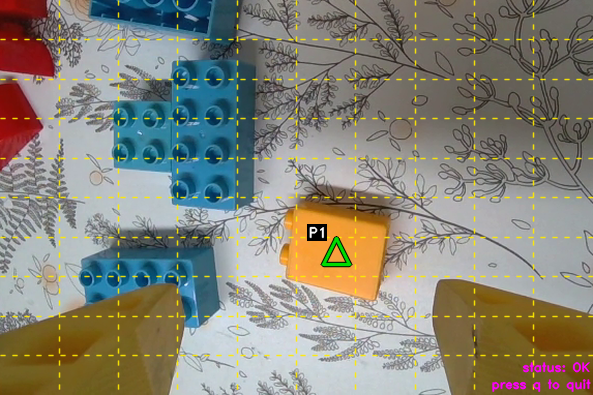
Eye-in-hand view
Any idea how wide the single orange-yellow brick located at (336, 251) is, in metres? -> 0.039
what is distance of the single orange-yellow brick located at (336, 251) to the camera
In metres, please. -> 0.162
